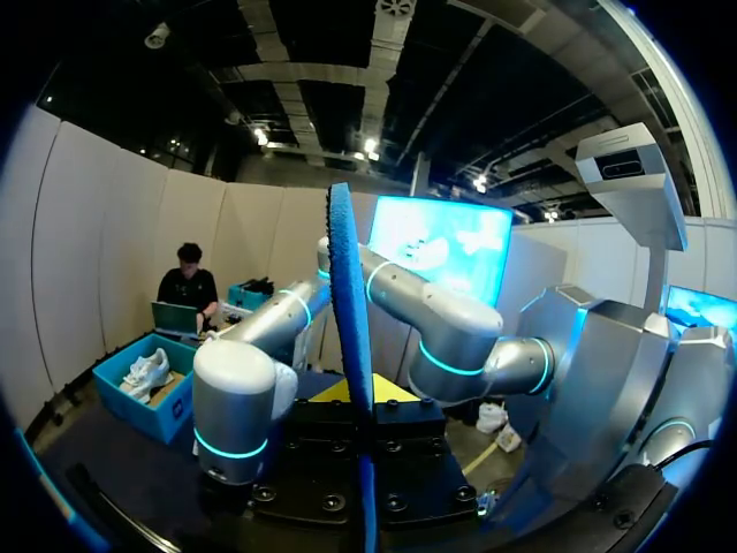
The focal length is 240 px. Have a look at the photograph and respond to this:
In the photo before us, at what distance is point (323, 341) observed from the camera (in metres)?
2.376

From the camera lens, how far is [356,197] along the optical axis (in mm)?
2202

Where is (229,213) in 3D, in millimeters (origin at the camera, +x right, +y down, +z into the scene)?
(-1610, -806, 2467)

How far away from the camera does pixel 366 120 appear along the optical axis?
4.293 m

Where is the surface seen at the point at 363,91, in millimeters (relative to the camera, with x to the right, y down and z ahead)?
(-58, -3464, 3436)

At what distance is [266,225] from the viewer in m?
2.445

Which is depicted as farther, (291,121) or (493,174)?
(493,174)

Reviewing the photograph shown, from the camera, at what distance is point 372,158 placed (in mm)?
5598

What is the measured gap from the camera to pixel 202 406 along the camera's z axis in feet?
0.613

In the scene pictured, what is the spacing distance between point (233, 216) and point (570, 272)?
3.825 meters

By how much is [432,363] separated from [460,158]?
5.950m

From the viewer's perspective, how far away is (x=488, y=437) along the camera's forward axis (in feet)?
5.647

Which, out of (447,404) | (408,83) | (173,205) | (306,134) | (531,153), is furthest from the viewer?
(306,134)

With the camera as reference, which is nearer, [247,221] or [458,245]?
[458,245]

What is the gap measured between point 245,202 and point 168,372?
2.286 meters

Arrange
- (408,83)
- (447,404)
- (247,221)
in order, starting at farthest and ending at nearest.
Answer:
(408,83) > (247,221) > (447,404)

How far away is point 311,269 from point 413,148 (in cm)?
435.5

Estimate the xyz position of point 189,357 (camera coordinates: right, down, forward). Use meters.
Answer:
(-0.662, 0.282, 0.703)

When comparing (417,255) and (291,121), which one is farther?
(291,121)

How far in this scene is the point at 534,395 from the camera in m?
0.391

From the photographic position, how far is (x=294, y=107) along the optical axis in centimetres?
399.7

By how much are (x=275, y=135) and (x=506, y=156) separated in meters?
5.567

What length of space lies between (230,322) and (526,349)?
2.152m
